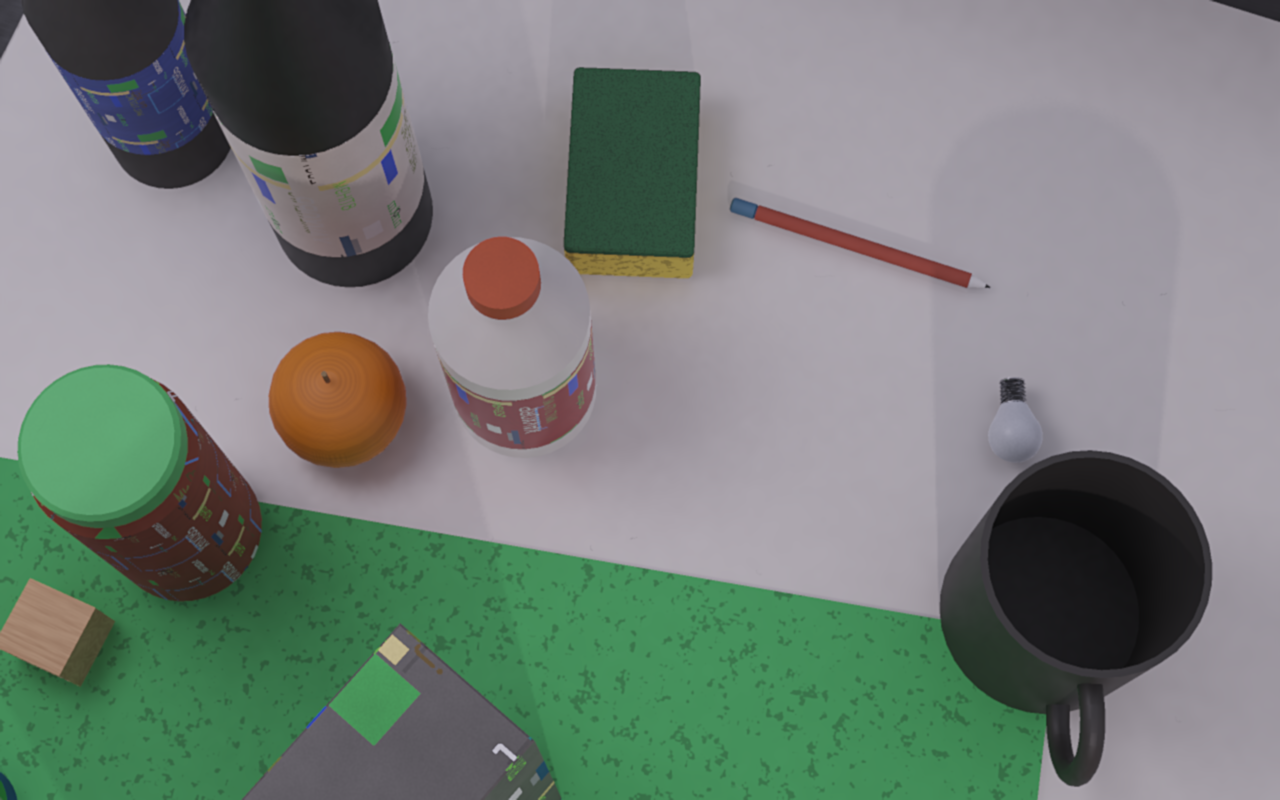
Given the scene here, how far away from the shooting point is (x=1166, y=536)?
78.2 centimetres

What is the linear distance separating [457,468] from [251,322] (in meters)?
0.122

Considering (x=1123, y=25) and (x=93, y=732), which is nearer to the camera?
(x=93, y=732)

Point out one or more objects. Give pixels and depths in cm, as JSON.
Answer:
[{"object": "jar", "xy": [139, 482], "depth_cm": 70.6}, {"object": "pen", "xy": [855, 244], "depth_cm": 89.0}]

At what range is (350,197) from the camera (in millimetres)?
796

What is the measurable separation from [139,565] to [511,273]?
196mm

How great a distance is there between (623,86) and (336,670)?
11.79 inches

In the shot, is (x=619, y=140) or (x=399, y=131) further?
(x=619, y=140)

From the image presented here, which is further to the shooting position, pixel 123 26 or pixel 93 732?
pixel 93 732

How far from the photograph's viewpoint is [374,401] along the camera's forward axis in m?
0.824

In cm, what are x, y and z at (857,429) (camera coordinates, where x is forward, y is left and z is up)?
(87.1, -10.0, -1.4)

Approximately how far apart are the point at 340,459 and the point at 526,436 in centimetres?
8.3

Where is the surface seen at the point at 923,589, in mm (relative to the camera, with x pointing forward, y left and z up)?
(849, -128, -85)

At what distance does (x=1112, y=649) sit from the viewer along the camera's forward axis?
0.836 m

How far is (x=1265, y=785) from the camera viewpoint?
0.824m

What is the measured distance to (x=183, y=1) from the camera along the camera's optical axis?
936 mm

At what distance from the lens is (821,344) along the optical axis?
88.3 centimetres

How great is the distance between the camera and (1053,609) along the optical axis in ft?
2.761
